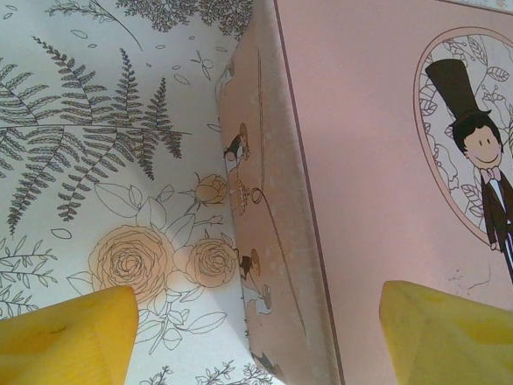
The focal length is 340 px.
Q: alignment move for the tin at (x=362, y=184)? (Unit: cm) Answer in JSON. Positive means right and up.
A: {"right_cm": 3.8, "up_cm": 1.5}
Q: find the forward offset of the tin at (x=362, y=184) from the fingertips along the tool axis
(Unit: cm) Answer in JSON.
A: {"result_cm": 4.1}
